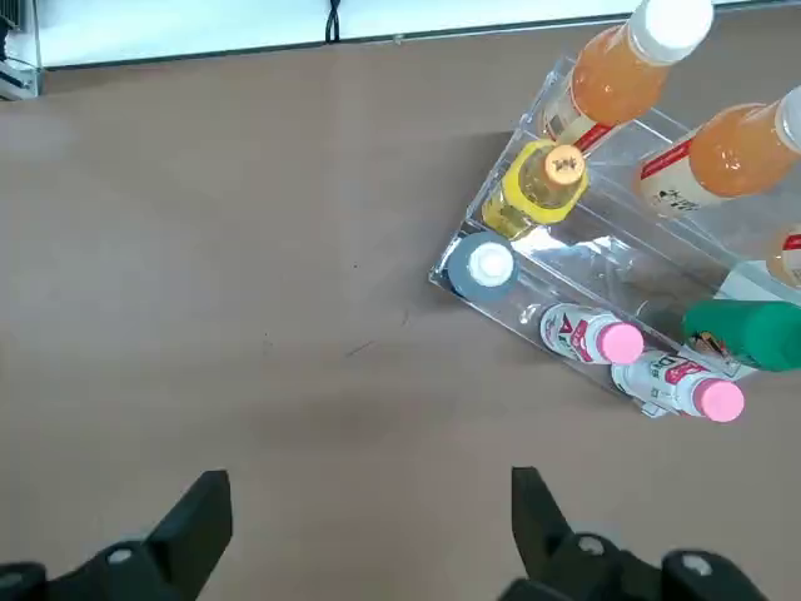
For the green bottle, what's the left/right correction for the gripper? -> 323 mm to the right.
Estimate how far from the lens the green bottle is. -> Roughly 437 mm.
